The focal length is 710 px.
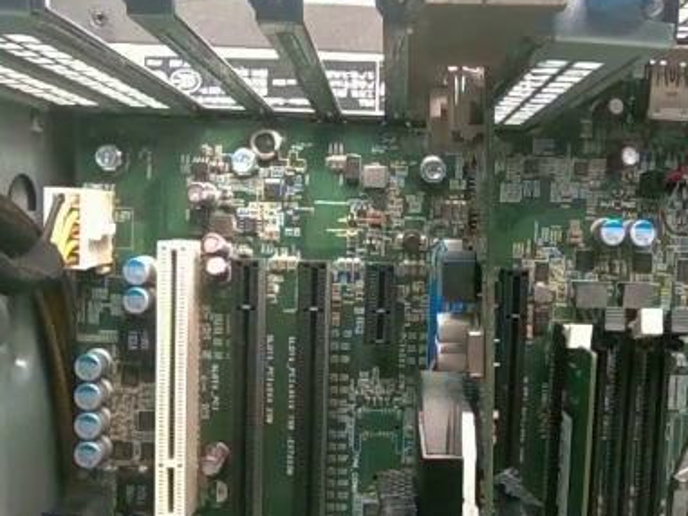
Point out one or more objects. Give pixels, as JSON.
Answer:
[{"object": "gpu", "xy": [446, 455]}]

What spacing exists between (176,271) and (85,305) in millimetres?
35

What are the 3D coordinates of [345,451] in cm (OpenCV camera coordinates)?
(0.1, 6.2, 22.7)

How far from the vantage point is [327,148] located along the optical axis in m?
0.224

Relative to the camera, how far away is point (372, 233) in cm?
22.4

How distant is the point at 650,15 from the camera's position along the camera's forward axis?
110 millimetres

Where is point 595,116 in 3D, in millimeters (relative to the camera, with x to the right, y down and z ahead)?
(78, -44, 216)

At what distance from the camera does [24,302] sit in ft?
0.704

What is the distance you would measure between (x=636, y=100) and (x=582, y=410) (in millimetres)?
95

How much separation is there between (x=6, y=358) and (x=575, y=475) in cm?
16.9

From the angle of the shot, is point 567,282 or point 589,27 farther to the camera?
point 567,282

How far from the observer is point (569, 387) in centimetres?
20.8

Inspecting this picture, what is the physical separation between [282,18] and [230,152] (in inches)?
4.40

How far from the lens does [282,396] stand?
0.744ft

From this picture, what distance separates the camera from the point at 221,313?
8.91 inches

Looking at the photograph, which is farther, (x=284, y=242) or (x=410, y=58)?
(x=284, y=242)

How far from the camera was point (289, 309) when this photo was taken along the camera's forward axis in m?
0.226

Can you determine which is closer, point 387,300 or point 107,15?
point 107,15
